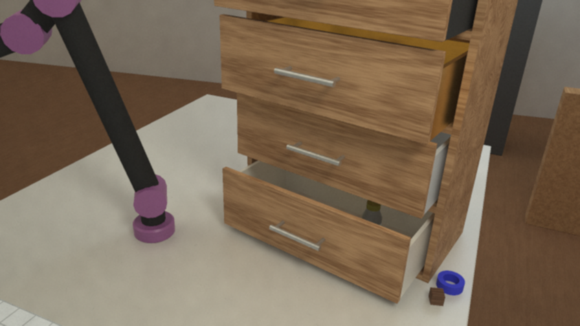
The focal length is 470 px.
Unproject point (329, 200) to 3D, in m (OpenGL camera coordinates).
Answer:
(0.100, -0.097, -1.210)

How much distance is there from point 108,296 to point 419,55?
71.2 centimetres

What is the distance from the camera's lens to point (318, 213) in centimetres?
93.1

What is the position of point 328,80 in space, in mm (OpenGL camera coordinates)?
(63, 135, -779)

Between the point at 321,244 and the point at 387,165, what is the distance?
217mm

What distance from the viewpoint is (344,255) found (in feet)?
3.055

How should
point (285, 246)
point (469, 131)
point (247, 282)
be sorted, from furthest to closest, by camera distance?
point (285, 246) → point (247, 282) → point (469, 131)

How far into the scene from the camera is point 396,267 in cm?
86.6

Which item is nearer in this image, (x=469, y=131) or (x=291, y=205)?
(x=469, y=131)

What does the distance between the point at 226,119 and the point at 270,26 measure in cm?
92.0

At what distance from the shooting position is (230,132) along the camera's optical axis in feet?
5.373

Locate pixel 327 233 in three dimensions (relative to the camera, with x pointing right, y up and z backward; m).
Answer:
(0.075, -0.140, -0.936)

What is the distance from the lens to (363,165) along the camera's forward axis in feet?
2.928

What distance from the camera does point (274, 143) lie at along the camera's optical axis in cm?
100.4

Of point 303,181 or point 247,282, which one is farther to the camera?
point 303,181

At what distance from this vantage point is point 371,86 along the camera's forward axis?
77.3 centimetres

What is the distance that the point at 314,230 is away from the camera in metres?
0.953

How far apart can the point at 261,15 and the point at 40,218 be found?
71.0 centimetres

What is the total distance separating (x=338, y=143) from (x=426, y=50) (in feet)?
0.873

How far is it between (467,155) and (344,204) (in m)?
0.353

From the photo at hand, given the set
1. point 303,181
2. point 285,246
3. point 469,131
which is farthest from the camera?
point 303,181

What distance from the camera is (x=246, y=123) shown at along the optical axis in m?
1.033
